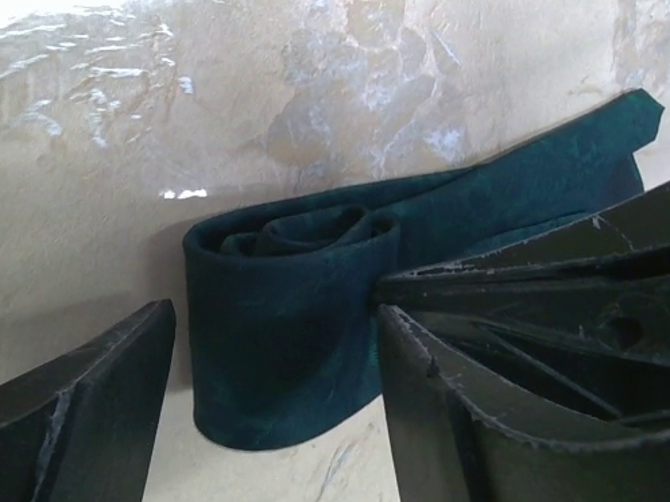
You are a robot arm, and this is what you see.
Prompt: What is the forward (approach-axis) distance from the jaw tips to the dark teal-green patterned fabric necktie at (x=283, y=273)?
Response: 0.006 m

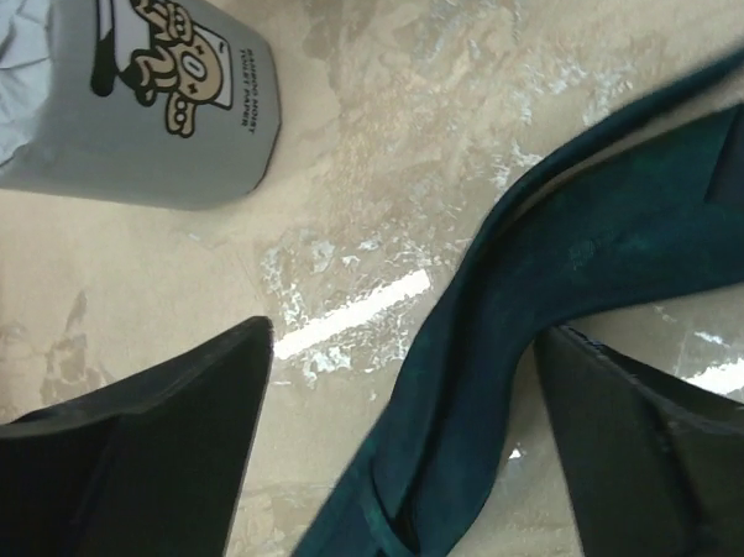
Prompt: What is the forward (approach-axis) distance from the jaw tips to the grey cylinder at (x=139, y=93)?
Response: 0.083 m

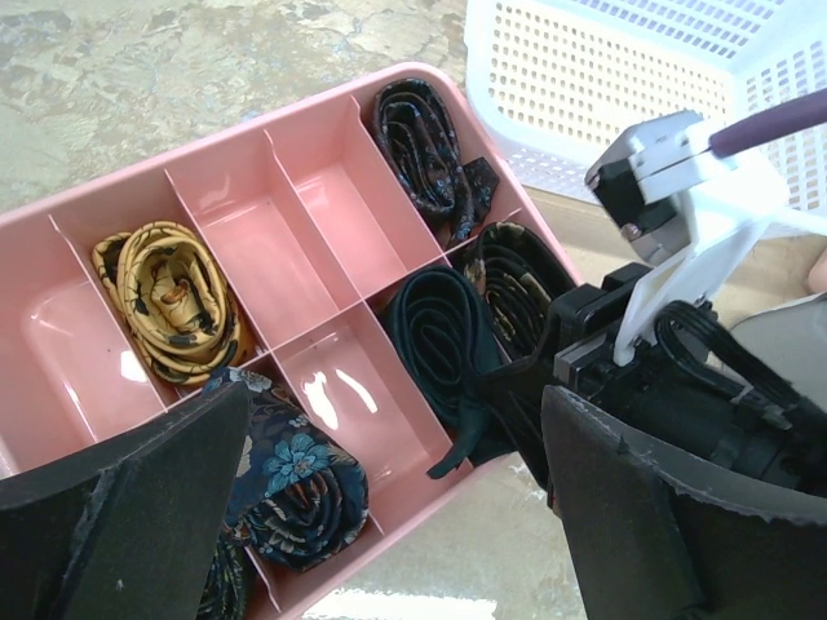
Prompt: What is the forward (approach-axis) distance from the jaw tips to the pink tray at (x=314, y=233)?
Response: 0.168 m

